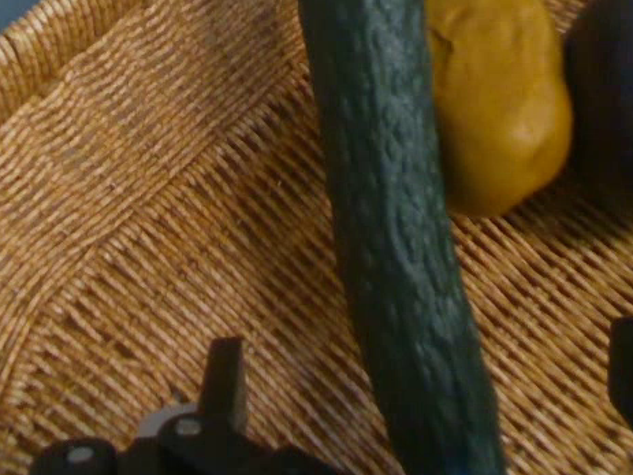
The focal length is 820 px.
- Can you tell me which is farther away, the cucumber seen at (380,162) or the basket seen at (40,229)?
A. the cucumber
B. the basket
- B.
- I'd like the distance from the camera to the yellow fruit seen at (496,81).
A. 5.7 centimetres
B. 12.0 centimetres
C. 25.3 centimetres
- C.
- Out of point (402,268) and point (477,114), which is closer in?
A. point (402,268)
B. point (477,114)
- A.
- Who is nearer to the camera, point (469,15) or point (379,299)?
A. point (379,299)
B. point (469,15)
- A.
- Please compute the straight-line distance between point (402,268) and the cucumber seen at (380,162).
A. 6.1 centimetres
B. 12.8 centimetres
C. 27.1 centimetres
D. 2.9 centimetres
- D.
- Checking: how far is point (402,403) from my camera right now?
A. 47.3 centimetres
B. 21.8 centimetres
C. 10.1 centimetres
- B.
